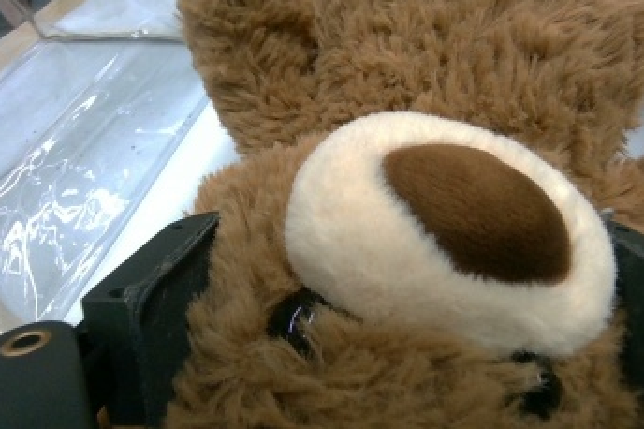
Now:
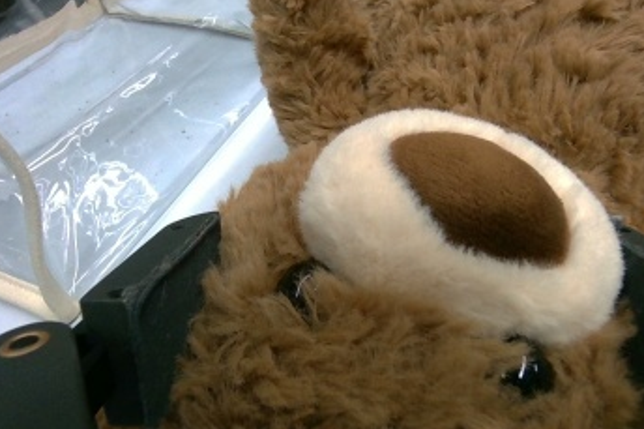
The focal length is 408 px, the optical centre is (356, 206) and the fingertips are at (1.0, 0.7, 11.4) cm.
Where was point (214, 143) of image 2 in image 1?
[164, 155]
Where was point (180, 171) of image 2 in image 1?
[134, 186]
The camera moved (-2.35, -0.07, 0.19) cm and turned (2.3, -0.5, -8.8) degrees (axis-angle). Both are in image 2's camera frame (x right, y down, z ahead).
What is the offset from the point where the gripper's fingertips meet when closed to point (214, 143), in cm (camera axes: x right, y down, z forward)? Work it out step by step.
In image 1: (164, 155)
Lens distortion: small
With the camera's turn undone = (164, 155) rotated by (-2.3, 0.5, 8.8) degrees = (178, 143)
Disparity in x = 178 - 214 = -36 px
Pixels from centre = 178 - 356 = -178 px
Depth = (focal length · move right - pixels from centre · move ahead) / disparity = (408 · (-2.35) - (-178) · 0.19) / (-36) = (-958.8 - (-33.82)) / (-36) = -924.98 / (-36) = 25.7 cm
Right of the camera = (x - centre x) · depth / focal length = (214 - 356) · 25.7 / 408 = -8.9 cm
Down from the camera = (y - centre y) · depth / focal length = (143 - 206) · 25.7 / 408 = -4.0 cm
From the fingertips = (right, down, depth) - fingertips = (-8.9, -4.0, 25.7) - (1.0, 0.7, 11.4) = (-9.9, -4.7, 14.3) cm
Would closing now pinch that exact spot? no
